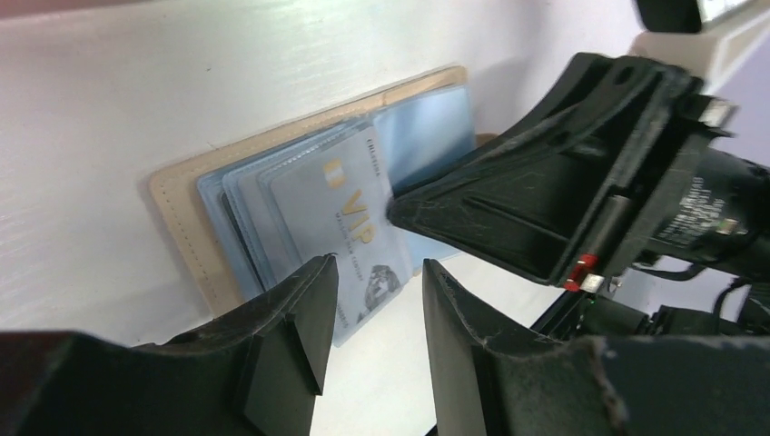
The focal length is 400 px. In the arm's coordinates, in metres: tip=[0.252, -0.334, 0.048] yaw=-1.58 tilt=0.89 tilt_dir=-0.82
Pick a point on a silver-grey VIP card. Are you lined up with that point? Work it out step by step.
Silver-grey VIP card: at (332, 193)
Spot straight below the gripper: (338, 246)
Error right in the picture ≈ -0.002 m
Error up in the picture ≈ 0.024 m
Picture right, in the arm's axes = (cos(yaw), sin(yaw)) = (cos(-1.58), sin(-1.58)) = (-0.009, -1.000)
Picture up, in the arm's axes = (-sin(yaw), cos(yaw)) = (1.000, -0.009)
Move = error right · picture right + error up · picture up = -0.002 · (-0.009, -1.000) + 0.024 · (1.000, -0.009) = (0.024, 0.002) m
New position = tip + move = (0.252, -0.334) + (0.024, 0.002) = (0.276, -0.332) m
Distance to move = √(0.024² + 0.002²) = 0.024 m
Lined up (within 0.02 m)? 0.024 ≥ 0.02, so no
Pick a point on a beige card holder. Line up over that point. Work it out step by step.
Beige card holder: at (172, 182)
Spot straight below the gripper: (338, 246)
Error right in the picture ≈ -0.057 m
Error up in the picture ≈ 0.035 m
Picture right, in the arm's axes = (cos(yaw), sin(yaw)) = (cos(-1.58), sin(-1.58)) = (-0.009, -1.000)
Picture up, in the arm's axes = (-sin(yaw), cos(yaw)) = (1.000, -0.009)
Move = error right · picture right + error up · picture up = -0.057 · (-0.009, -1.000) + 0.035 · (1.000, -0.009) = (0.036, 0.057) m
New position = tip + move = (0.252, -0.334) + (0.036, 0.057) = (0.288, -0.277) m
Distance to move = √(0.036² + 0.057²) = 0.067 m
Lined up before the move (within 0.02 m)? 0.067 ≥ 0.02, so no
